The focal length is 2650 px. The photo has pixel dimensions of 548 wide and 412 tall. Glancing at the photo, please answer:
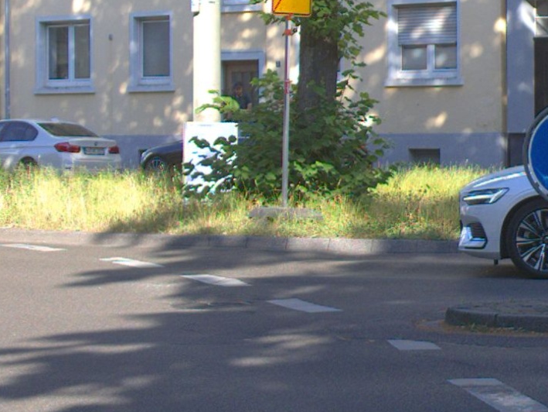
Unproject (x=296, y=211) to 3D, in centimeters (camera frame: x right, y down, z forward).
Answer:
(23, 6, 2701)

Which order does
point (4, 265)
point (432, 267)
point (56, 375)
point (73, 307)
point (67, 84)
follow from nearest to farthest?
point (56, 375) → point (73, 307) → point (432, 267) → point (4, 265) → point (67, 84)

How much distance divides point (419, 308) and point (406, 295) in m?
1.33

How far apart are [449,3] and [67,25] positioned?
10990mm

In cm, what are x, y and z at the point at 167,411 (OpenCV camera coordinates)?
(-51, 98, 1286)

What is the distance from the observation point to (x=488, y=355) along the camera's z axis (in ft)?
49.1

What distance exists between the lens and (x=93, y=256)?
25.6 m

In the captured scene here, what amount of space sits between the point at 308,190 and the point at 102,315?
998 cm

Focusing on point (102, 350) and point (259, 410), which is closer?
point (259, 410)

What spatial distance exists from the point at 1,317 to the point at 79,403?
19.4 ft

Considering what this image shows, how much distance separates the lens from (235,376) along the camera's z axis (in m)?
14.3

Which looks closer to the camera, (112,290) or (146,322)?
(146,322)

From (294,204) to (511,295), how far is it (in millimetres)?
9193

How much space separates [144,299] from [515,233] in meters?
3.14

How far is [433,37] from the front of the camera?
50648 mm

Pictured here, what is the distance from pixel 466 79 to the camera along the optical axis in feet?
163

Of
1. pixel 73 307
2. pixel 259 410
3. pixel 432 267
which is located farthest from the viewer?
pixel 432 267

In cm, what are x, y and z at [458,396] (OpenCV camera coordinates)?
(91, 94, 1315)

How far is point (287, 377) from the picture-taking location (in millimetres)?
14151

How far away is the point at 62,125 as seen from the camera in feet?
169

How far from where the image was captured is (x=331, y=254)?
25.3 metres

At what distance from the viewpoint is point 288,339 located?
16.5 meters

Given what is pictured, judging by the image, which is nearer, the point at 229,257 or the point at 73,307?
the point at 73,307
